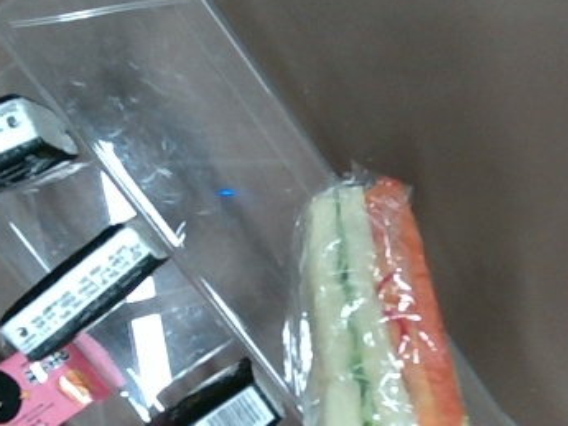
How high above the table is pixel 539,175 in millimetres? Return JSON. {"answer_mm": 0}
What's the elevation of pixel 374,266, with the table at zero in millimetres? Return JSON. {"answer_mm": 186}
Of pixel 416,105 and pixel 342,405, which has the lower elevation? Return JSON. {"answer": "pixel 416,105"}
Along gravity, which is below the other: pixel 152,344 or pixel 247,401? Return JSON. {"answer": "pixel 152,344"}
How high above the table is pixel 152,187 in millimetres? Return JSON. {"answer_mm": 146}
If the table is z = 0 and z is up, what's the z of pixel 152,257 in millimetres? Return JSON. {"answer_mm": 139}
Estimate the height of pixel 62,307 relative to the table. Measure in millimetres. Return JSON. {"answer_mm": 143}
